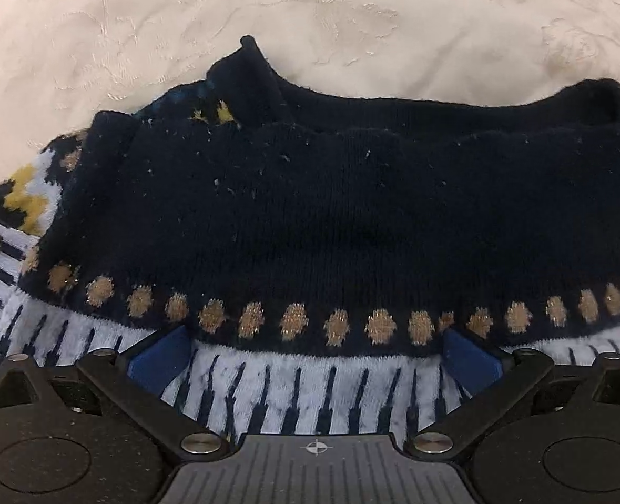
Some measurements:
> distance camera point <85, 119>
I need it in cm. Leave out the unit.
16.5
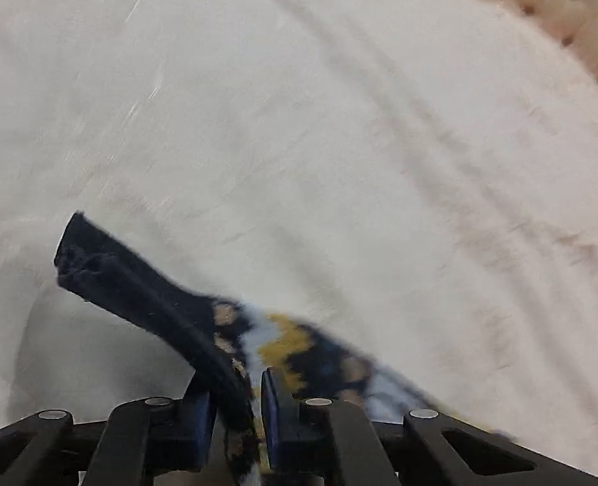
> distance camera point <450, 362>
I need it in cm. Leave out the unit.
26.5
